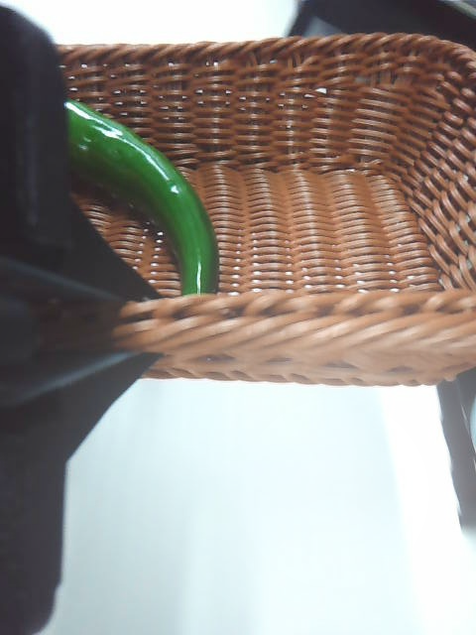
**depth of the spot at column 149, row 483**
11.3 in

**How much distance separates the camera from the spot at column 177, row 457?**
11.9 in

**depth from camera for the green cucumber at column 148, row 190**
7.1 in

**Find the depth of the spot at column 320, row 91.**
9.1 in

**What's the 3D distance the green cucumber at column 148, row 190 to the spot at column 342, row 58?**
4.8 in

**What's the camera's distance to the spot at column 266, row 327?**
4.2 in

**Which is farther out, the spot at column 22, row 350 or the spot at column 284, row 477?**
the spot at column 284, row 477

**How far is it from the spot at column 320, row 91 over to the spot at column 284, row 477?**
9.8 in

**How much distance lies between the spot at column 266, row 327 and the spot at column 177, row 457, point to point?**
8.6 in

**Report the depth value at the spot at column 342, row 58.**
8.7 in

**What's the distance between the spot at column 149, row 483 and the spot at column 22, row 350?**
8.9 in

